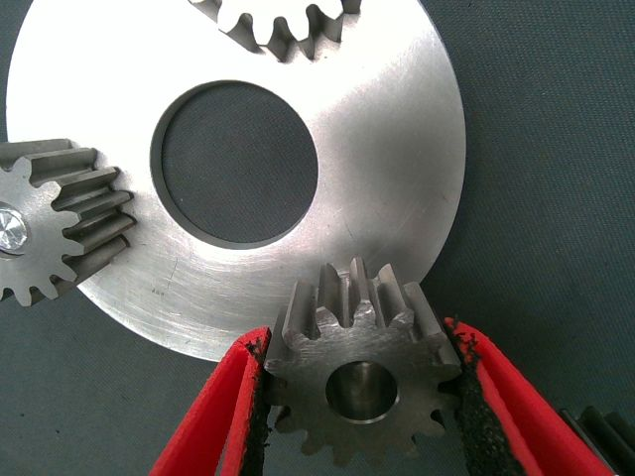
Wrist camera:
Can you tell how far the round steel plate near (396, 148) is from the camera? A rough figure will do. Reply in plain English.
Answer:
That's 11 centimetres.
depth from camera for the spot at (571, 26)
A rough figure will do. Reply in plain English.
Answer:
Roughly 11 centimetres from the viewpoint.
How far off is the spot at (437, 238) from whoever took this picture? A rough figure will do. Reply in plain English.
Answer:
12 centimetres, roughly.
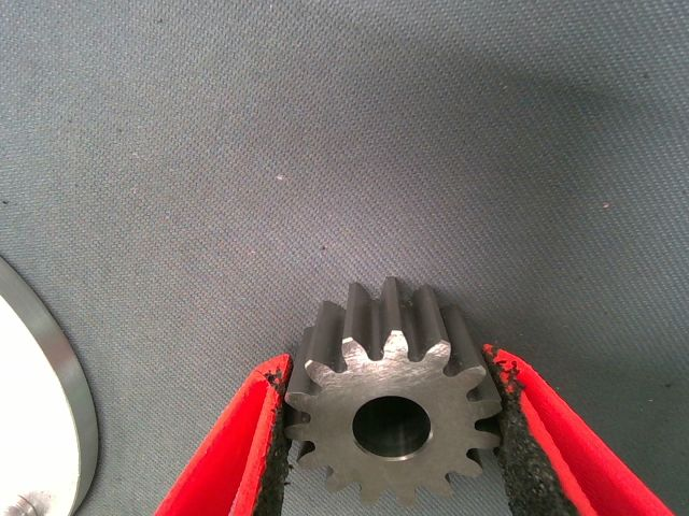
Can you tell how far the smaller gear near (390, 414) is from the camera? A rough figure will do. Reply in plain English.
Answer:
That's 9 centimetres.
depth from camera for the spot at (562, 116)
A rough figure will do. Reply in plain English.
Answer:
Roughly 8 centimetres from the viewpoint.
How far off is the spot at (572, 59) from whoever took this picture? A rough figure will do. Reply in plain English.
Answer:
8 centimetres, roughly.
